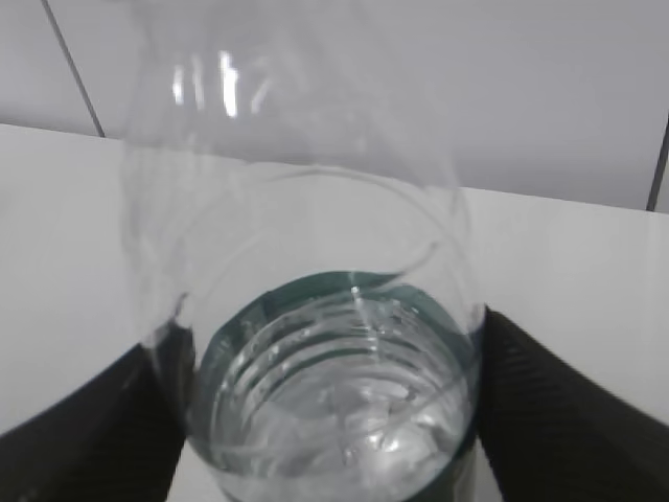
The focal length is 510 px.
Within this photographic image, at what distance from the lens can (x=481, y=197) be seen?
0.943 feet

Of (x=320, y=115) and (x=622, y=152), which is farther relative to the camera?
(x=320, y=115)

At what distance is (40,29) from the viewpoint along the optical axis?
15.58 inches

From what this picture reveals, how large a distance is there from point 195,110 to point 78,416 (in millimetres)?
312

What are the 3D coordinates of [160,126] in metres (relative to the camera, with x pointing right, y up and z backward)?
(-0.131, 0.079, -0.383)

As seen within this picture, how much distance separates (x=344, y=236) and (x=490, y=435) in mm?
176

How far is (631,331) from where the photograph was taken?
20.3cm

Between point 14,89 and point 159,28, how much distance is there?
0.206 meters

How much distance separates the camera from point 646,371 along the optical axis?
188 mm

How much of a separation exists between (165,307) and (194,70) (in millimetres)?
176

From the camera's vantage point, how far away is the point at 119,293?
26.9cm

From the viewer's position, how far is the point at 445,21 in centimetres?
26.3

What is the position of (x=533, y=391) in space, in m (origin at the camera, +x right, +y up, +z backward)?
(0.033, -0.027, -0.087)

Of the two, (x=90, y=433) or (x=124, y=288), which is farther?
(x=124, y=288)

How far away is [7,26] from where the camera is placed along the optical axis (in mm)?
410

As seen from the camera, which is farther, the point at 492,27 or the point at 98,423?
the point at 492,27

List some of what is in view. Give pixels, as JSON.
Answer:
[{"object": "bottle", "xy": [335, 315]}]

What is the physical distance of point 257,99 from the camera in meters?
0.339
